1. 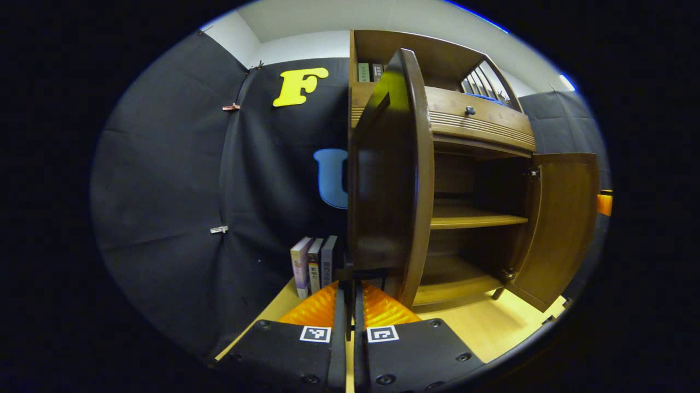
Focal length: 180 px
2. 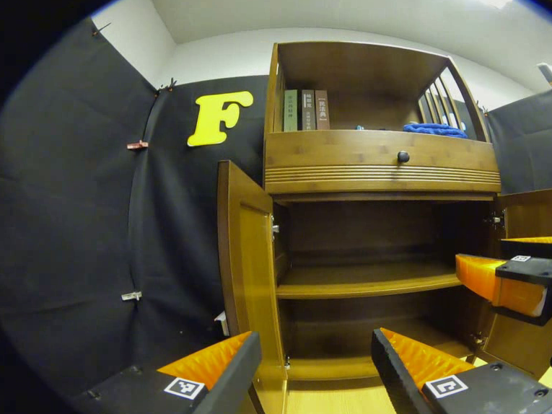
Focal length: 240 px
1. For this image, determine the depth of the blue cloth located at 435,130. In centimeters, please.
49.4
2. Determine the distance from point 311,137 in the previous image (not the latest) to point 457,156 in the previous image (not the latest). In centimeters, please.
68.7
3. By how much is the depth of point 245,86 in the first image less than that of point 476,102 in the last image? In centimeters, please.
20.9
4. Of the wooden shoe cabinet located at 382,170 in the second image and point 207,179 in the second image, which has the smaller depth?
wooden shoe cabinet located at 382,170 in the second image
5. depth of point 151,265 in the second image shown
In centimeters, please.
90.4
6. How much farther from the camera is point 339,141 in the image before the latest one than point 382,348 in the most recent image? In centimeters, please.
69.3
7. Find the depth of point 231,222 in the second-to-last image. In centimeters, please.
77.7
